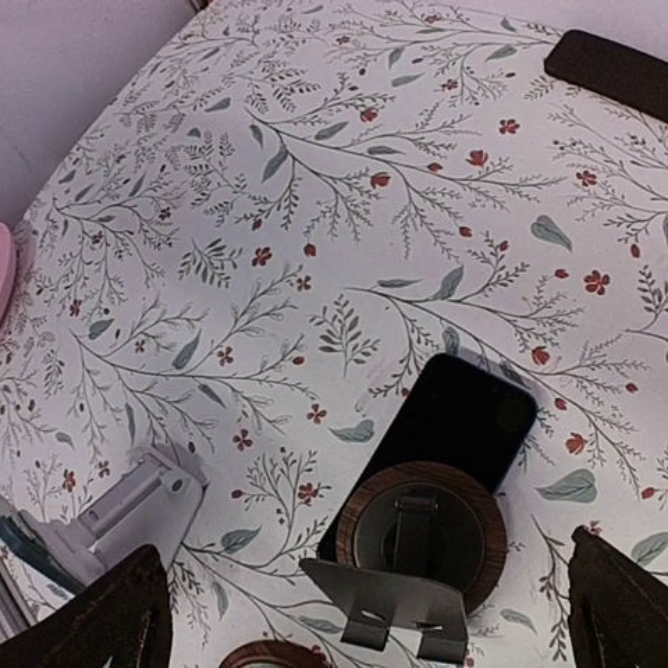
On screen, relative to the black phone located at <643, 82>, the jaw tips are lower.
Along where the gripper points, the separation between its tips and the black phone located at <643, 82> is 293 millimetres.
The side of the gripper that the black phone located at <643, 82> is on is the right.
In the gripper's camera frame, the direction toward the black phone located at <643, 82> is up.
